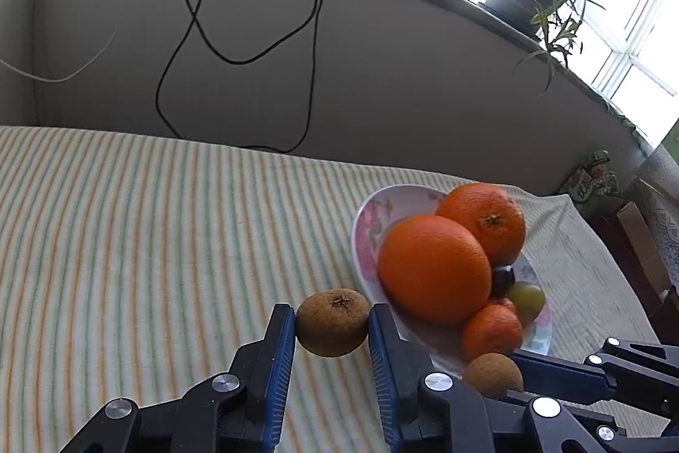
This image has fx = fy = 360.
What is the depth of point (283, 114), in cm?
51.2
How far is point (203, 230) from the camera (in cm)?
22.2
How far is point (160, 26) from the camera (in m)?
0.359
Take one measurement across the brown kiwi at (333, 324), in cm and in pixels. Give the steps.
Real size ≈ 2.4 cm
Opposite edges: (333, 289), (333, 357)
Apparent size = 357 − 289 = 68 px
